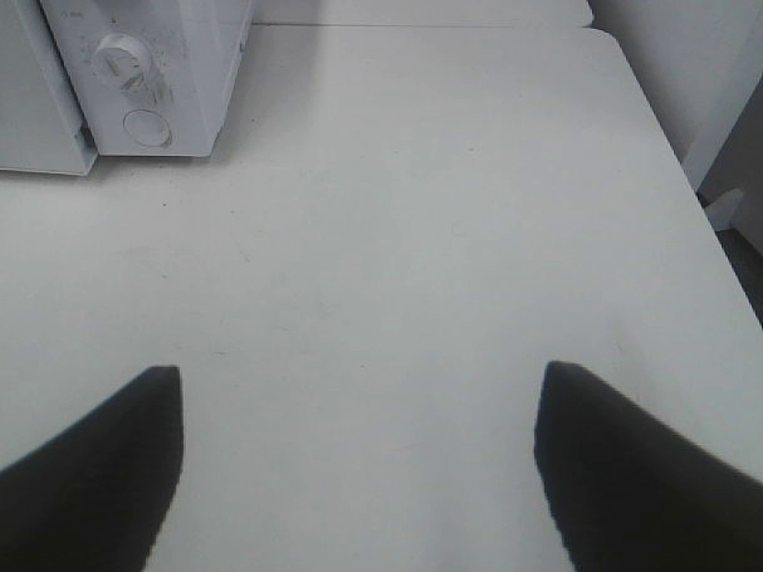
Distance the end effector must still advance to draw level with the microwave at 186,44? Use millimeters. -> 370 millimeters
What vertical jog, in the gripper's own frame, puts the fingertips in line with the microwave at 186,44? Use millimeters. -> Up: 46 millimeters
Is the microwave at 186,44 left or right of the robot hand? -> Left
